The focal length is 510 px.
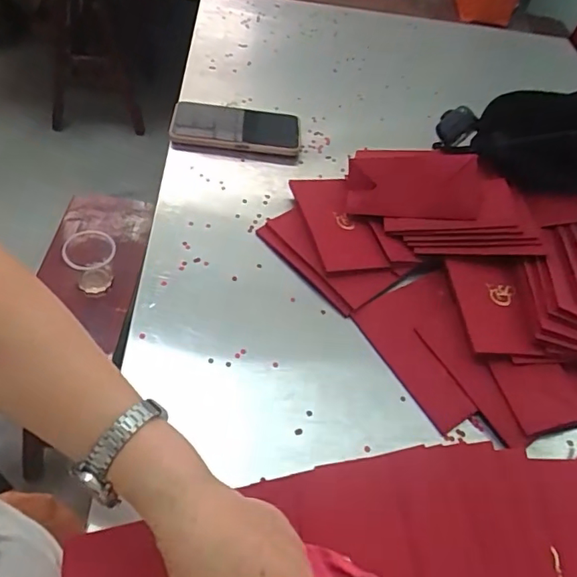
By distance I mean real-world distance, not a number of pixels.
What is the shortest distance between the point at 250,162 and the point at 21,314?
1.326 ft

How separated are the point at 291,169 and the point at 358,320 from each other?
23.6 centimetres

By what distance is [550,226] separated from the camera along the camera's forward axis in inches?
22.99

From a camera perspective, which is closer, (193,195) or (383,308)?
(383,308)

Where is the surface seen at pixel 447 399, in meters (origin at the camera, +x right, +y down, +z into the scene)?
(0.147, 0.102, 0.481)

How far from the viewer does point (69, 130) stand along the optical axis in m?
2.04

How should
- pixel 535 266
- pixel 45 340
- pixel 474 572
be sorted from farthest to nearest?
1. pixel 535 266
2. pixel 474 572
3. pixel 45 340

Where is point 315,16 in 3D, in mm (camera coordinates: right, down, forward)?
(48, -486, 880)

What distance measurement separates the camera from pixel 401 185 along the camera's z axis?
58.2 cm

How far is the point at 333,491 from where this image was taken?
379 millimetres

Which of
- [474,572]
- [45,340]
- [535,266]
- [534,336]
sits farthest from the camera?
[535,266]

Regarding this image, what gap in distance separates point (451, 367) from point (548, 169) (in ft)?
0.96

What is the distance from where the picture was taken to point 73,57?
1.77 meters

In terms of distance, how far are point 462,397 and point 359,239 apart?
19.5 centimetres

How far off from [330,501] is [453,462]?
0.10 meters

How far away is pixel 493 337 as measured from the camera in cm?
50.4

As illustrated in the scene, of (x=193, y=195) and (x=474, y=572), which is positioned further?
(x=193, y=195)

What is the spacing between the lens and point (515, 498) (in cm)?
38.3

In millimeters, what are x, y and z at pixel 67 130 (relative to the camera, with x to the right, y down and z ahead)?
(-896, -641, 2047)

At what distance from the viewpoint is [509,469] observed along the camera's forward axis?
393mm

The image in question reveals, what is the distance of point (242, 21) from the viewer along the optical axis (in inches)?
32.58

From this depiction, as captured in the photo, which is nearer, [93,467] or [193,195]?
[93,467]

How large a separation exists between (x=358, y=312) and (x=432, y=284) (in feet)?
0.30
